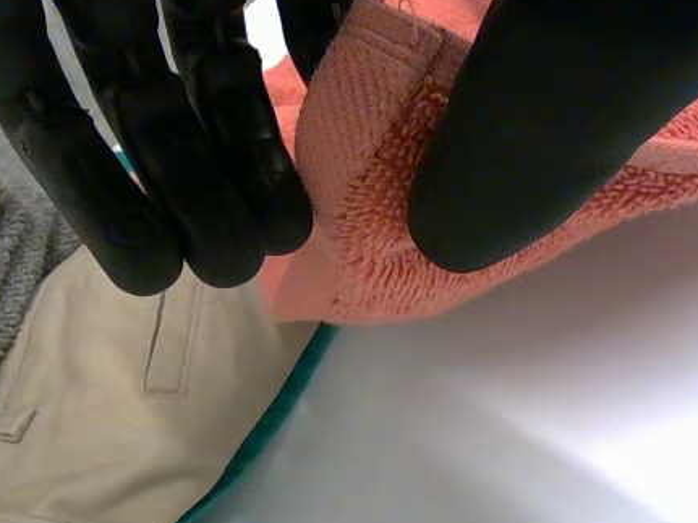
the point at (449, 371) camera range = 21.0 cm
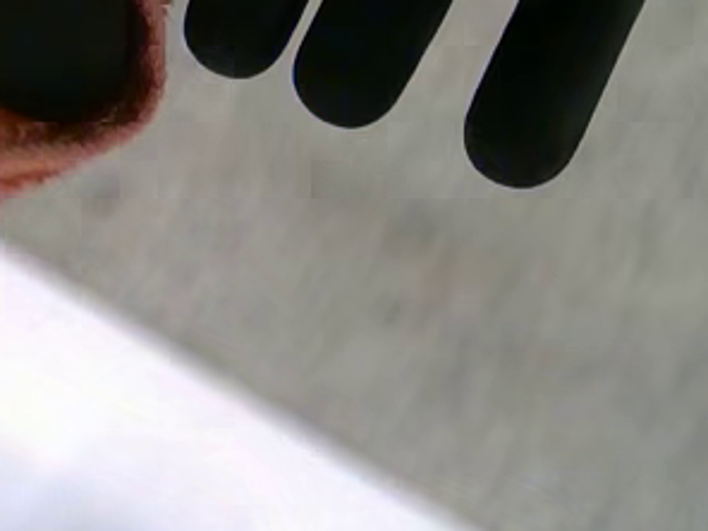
the point at (649, 434) camera range = 62.1 cm
